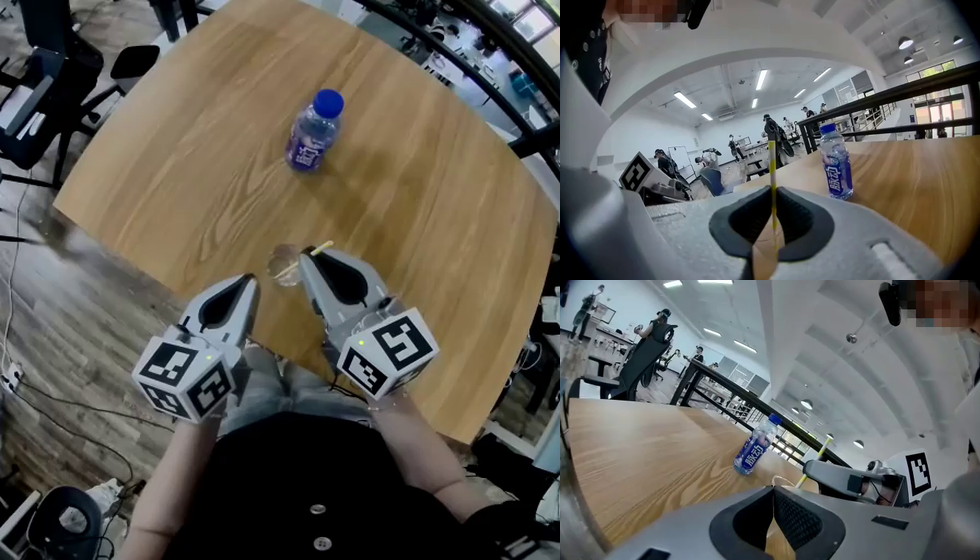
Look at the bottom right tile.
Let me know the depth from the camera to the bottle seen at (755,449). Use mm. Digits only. 324
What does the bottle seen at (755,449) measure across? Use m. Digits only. 0.066
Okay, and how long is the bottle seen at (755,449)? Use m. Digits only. 0.212
